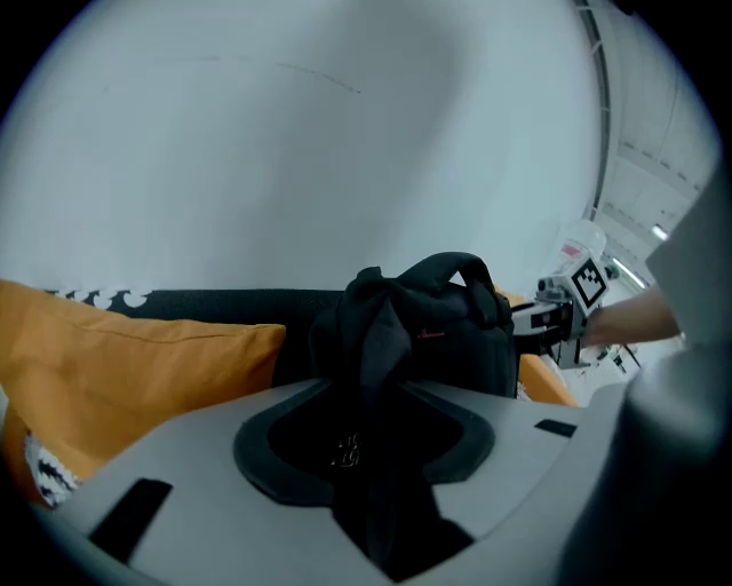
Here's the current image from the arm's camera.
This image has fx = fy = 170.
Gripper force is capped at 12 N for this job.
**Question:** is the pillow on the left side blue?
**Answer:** No, the pillow on the left is orange.

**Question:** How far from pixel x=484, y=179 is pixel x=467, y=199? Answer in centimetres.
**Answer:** 6.4 centimeters

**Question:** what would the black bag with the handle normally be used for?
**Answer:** It's normally used for carrying and storing belongings.

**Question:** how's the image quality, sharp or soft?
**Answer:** It's fairly soft, with a dim, cool cast and dark fisheye corners.

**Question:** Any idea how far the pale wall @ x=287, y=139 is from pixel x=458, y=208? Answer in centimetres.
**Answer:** 29.3 centimeters

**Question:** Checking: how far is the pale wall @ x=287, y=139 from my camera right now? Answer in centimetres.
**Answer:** 13.8 centimeters

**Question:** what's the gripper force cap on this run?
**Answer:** The gripper force cap is 12 N.

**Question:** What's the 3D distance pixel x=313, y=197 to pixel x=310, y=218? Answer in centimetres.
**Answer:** 2.5 centimeters

